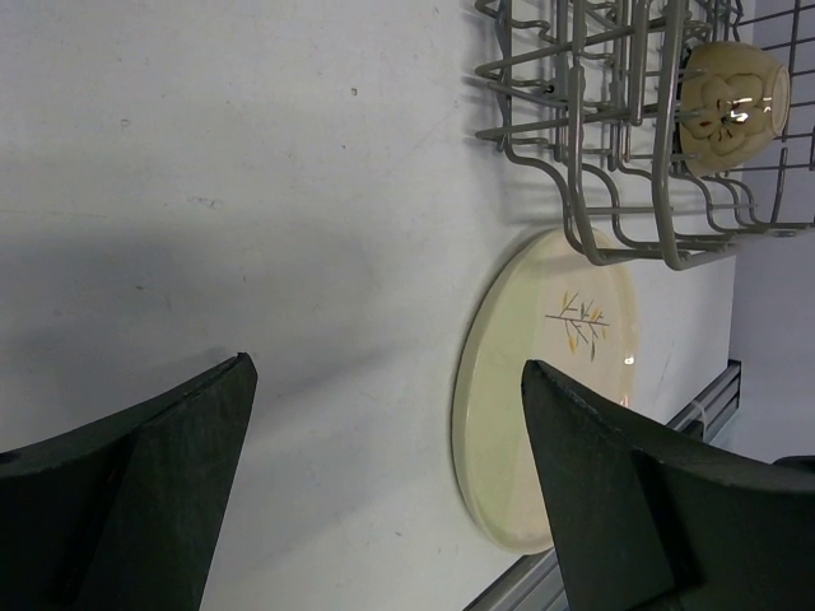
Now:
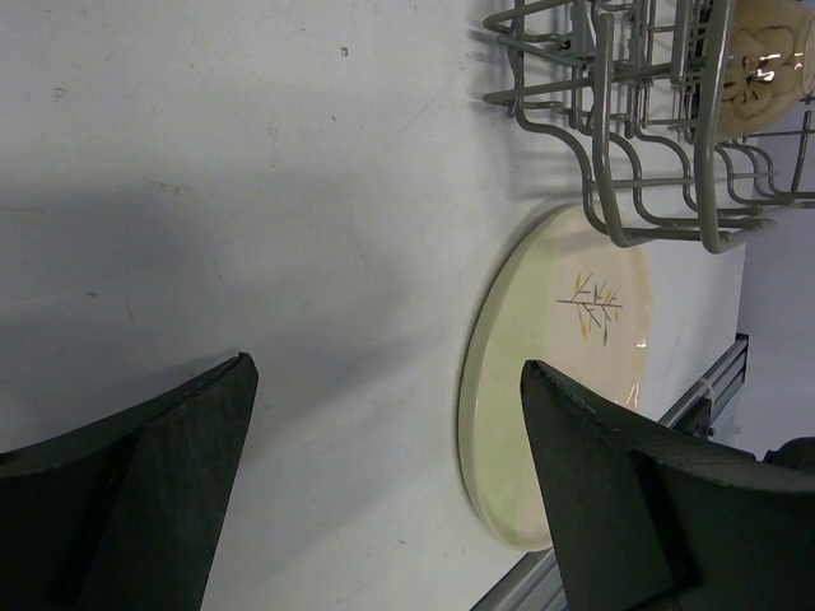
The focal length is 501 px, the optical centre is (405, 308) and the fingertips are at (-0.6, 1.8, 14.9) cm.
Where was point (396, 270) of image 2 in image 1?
[396, 280]
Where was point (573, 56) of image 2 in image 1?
[557, 99]
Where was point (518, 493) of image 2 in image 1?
[510, 496]
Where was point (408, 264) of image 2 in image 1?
[406, 275]
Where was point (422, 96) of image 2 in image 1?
[421, 130]
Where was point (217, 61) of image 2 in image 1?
[248, 99]
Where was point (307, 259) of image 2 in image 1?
[317, 266]
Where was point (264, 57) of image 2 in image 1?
[287, 96]
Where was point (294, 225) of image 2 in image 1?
[307, 237]
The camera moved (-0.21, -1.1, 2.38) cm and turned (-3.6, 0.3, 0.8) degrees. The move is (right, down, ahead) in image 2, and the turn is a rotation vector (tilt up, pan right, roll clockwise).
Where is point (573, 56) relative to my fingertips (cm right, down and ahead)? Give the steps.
In image 1: (557, 99)
Lens distortion: small
Without the rotation = (557, 99) rotated by (3.6, -0.3, -0.8) degrees = (555, 59)
Shift in x = 555 - 573 = -18 px
Pixels from centre = 555 - 405 = 150 px
Depth = (focal length * move right - pixels from centre * move ahead) / shift = (501 * (-0.21) - 150 * 2.38) / (-18) = (-105.21 - 357) / (-18) = -462.21 / (-18) = 25.7 cm
Right of the camera ~ 8.7 cm
Down from the camera ~ -13.1 cm
From the fingertips = (right, down, depth) - fingertips = (8.7, -13.1, 25.7) - (-0.6, 1.8, 14.9) = (9.3, -14.9, 10.8) cm
Would the fingertips close on that exact spot? no
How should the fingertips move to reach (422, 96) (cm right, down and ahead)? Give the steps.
In image 1: (421, 130)
Lens distortion: small
Without the rotation = (421, 130) rotated by (3.6, -0.3, -0.8) degrees = (416, 94)
Shift in x = 416 - 422 = -6 px, too small to triangulate
Depth ~ 19.2 cm
Right of the camera = (x - centre x) * depth / focal length = (422 - 405) * 19.2 / 501 = 0.7 cm
Down from the camera = (y - centre y) * depth / focal length = (96 - 308) * 19.2 / 501 = -8.1 cm
From the fingertips = (right, down, depth) - fingertips = (0.7, -8.1, 19.2) - (-0.6, 1.8, 14.9) = (1.3, -9.9, 4.3) cm
Would the fingertips close on that exact spot? no
